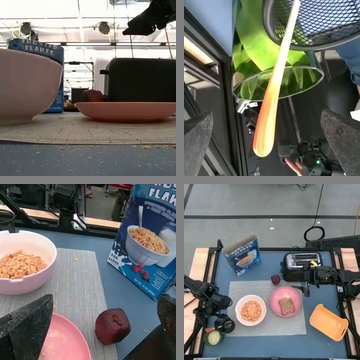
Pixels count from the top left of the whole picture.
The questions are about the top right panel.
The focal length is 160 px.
The z-distance from the camera to the orange utensil handle at (269, 102) is 11.7 cm.
Relative to point (314, 46), point (215, 161) is further back by 4.4 cm.
Looking at point (345, 127) and point (198, 47), the camera sits closer to point (345, 127).
